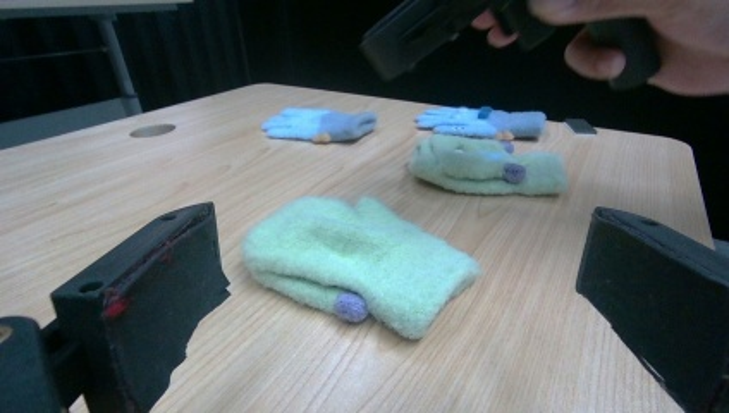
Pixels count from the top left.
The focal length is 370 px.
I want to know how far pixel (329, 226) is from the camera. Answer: 20 cm
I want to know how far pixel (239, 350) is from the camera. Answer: 16 cm
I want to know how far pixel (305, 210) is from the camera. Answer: 21 cm
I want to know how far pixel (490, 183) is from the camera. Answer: 28 cm
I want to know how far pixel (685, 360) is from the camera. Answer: 6 cm
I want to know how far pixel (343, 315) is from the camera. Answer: 17 cm
